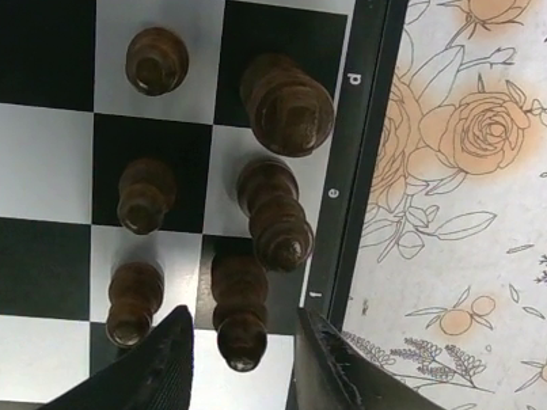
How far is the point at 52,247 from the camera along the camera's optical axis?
165 millimetres

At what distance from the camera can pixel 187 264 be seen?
17.1 centimetres

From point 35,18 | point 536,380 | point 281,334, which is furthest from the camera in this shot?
point 536,380

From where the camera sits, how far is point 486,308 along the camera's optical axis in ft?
0.676

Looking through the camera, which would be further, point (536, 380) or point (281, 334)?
point (536, 380)

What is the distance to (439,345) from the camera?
20.9 cm

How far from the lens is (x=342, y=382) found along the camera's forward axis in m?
0.093

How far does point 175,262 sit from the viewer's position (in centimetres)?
17.0

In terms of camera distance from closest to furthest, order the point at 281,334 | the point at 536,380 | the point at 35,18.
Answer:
the point at 35,18 < the point at 281,334 < the point at 536,380

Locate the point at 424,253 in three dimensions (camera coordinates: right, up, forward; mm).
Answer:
(50, -16, 196)

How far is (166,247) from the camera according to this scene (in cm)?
16.8

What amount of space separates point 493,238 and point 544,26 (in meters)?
0.066

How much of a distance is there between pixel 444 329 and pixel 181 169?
0.111 metres

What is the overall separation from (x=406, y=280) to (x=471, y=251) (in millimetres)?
23

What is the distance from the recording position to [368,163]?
0.168 m

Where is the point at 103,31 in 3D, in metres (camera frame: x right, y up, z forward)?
(-0.043, 0.043, 0.148)

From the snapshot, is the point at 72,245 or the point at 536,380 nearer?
the point at 72,245

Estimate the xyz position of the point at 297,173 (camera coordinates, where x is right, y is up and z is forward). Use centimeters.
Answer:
(0.7, 0.9, 16.6)

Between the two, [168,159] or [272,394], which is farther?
[272,394]

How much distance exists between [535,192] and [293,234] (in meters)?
0.101

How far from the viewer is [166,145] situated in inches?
6.26

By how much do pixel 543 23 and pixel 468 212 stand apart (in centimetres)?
5.9

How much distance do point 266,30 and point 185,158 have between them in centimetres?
3.9
